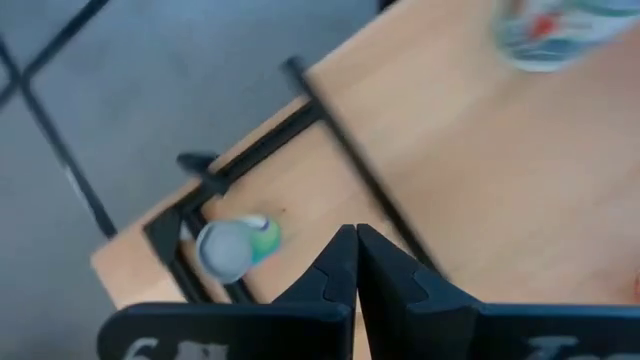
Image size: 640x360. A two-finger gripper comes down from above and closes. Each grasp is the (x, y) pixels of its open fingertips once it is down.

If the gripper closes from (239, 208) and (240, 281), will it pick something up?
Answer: Yes

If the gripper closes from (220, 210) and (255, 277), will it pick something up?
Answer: Yes

